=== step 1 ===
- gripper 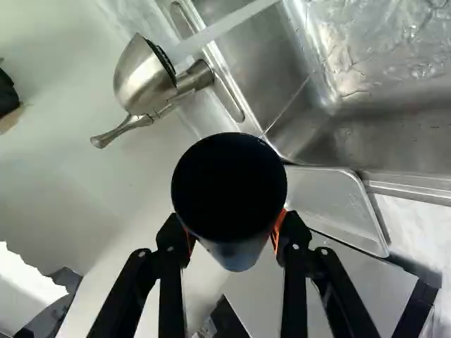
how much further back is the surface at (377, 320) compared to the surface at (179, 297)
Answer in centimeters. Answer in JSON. {"answer_cm": 17.2}
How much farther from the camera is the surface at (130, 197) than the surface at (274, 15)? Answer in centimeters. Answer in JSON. {"answer_cm": 7.2}
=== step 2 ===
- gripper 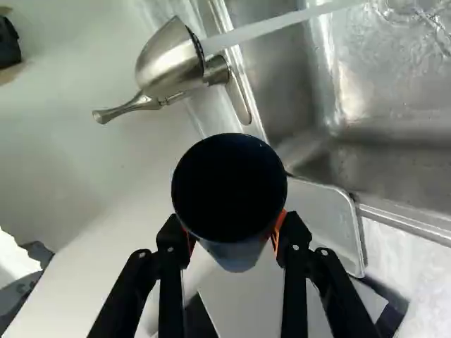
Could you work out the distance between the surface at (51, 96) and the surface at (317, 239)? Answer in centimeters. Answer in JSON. {"answer_cm": 66.3}
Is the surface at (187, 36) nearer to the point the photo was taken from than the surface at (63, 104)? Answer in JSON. {"answer": true}
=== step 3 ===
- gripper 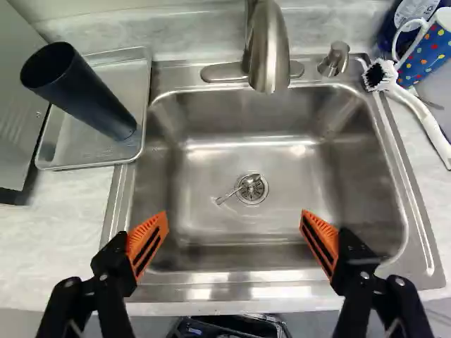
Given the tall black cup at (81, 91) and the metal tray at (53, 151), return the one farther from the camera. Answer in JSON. {"answer": "metal tray"}
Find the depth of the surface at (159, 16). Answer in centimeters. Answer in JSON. {"answer_cm": 37.9}
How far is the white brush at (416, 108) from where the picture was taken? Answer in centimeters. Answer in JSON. {"answer_cm": 37.1}
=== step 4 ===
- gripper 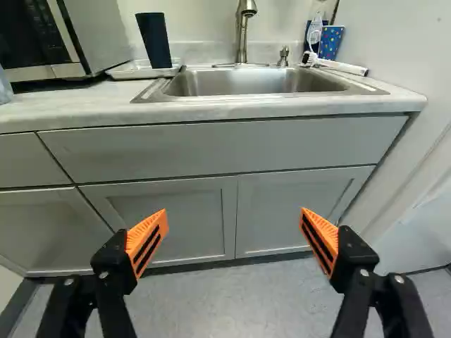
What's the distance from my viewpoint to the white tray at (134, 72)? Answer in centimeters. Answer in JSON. {"answer_cm": 54.2}
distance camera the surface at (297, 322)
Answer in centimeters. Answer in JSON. {"answer_cm": 73.7}
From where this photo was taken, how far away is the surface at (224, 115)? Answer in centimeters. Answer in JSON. {"answer_cm": 38.1}
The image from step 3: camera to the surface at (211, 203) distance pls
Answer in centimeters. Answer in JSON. {"answer_cm": 54.7}
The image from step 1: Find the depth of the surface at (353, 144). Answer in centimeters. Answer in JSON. {"answer_cm": 30.6}
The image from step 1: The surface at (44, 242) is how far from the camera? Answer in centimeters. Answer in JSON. {"answer_cm": 35.2}
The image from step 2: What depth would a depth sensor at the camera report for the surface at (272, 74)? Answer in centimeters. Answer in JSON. {"answer_cm": 36.5}
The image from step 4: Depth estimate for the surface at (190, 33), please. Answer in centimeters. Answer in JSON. {"answer_cm": 75.7}
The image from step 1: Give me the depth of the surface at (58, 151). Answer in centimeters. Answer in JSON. {"answer_cm": 34.9}
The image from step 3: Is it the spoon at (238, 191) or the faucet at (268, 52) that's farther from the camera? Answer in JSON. {"answer": "spoon"}
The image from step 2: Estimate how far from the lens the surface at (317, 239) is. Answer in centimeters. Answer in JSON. {"answer_cm": 43.1}
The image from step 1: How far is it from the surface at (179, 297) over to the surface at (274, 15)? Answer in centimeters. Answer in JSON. {"answer_cm": 49.6}
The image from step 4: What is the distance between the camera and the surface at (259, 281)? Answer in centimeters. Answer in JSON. {"answer_cm": 85.9}
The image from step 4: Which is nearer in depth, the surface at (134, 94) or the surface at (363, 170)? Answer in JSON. {"answer": "surface at (134, 94)"}
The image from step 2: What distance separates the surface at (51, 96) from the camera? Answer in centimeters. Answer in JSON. {"answer_cm": 31.7}
